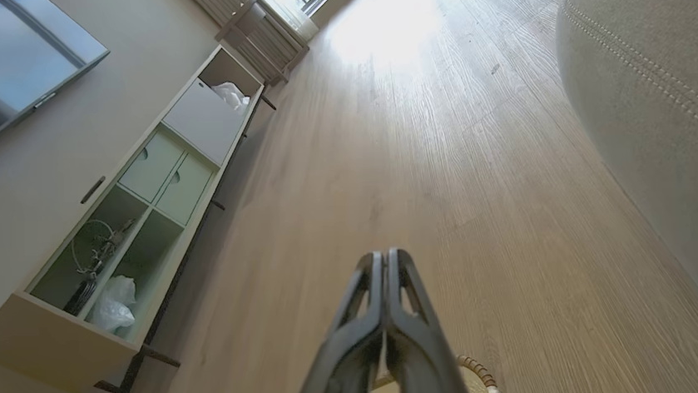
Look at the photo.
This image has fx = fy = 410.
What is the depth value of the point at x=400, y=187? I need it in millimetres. 1047 millimetres
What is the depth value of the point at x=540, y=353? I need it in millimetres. 534 millimetres
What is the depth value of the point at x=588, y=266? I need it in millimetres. 556 millimetres
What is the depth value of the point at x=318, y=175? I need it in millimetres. 1506 millimetres
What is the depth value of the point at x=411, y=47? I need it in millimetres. 1618 millimetres
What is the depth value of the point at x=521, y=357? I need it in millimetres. 551 millimetres
